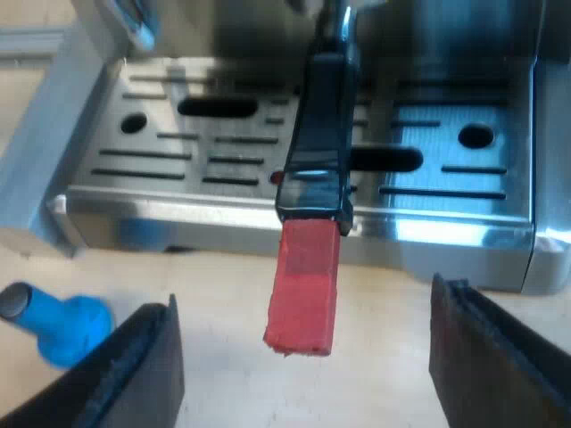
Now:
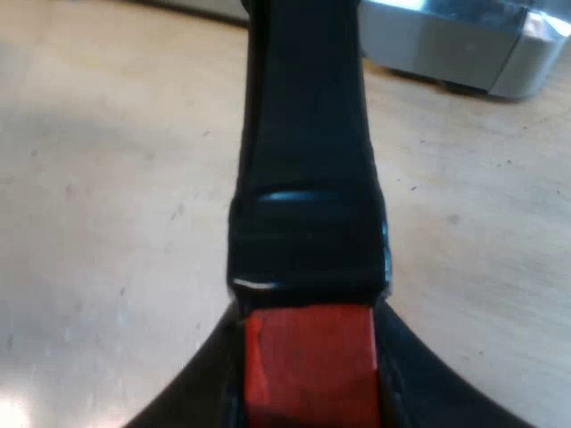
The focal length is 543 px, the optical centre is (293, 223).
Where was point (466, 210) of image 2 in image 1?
hidden
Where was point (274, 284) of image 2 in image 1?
moved
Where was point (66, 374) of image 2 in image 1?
out of view
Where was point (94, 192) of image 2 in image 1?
[206, 407]
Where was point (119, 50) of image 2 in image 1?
[220, 287]
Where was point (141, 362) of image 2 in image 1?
out of view
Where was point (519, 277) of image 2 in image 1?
out of view
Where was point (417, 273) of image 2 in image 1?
out of view
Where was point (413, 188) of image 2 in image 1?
hidden
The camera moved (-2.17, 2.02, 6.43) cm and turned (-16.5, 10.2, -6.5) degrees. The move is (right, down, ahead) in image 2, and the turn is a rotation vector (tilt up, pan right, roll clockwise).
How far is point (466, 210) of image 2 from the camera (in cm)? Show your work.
Same point in image 1: hidden, so can't triangulate
Depth by eye: about 26.8 cm
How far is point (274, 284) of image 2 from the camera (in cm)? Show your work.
Same point in image 1: it moved, so can't triangulate
Depth by eye: about 8.8 cm
